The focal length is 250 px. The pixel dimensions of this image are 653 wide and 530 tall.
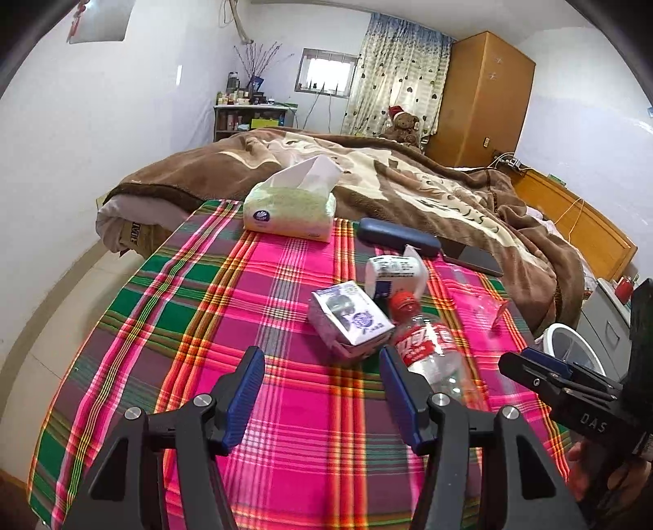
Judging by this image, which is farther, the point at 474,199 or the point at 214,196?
the point at 474,199

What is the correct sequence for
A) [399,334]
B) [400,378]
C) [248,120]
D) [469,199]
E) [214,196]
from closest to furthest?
[400,378] → [399,334] → [214,196] → [469,199] → [248,120]

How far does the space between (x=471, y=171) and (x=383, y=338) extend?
5.747 feet

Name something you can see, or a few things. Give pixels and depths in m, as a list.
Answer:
- small carton (351, 320): 0.218 m
- crumpled white wrapper (394, 273): 0.266 m

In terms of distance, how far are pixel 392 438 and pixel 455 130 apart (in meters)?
2.369

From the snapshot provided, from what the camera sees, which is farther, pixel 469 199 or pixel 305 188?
pixel 469 199

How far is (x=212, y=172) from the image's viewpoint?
1.721 feet

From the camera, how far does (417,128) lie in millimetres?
2071

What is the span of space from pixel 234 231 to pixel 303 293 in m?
0.165

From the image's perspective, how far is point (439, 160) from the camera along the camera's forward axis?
1.962 metres

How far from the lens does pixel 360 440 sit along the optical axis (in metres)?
0.169

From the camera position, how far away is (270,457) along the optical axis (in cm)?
14.7

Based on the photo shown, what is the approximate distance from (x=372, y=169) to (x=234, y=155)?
645 millimetres

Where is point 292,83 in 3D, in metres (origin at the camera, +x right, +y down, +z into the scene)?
(-0.318, -2.077, 1.946)

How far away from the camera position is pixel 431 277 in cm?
35.8

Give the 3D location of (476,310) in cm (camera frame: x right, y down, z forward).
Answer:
(22.3, 3.5, 31.8)

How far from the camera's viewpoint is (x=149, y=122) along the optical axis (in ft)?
3.352

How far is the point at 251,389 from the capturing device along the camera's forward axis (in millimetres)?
93
